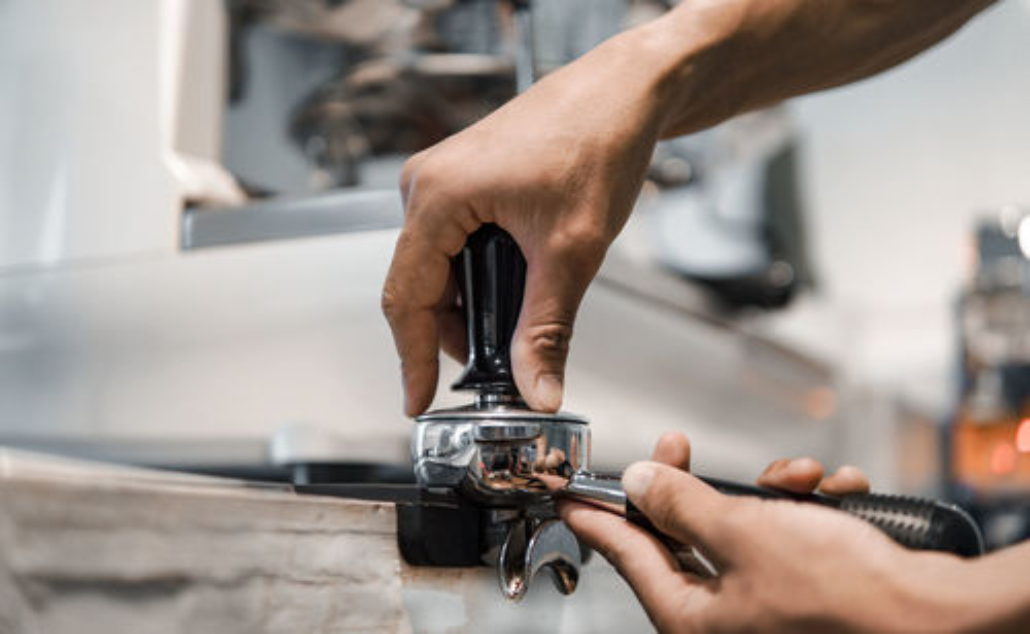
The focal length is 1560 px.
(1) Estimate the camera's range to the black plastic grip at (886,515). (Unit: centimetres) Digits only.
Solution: 58.0
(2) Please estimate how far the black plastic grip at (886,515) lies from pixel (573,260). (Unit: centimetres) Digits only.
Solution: 17.0
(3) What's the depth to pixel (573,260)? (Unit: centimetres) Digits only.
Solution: 66.2
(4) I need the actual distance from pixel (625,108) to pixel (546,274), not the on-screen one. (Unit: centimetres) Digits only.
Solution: 8.8
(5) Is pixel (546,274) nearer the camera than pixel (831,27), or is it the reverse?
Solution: pixel (546,274)
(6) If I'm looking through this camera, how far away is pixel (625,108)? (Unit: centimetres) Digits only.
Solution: 68.8
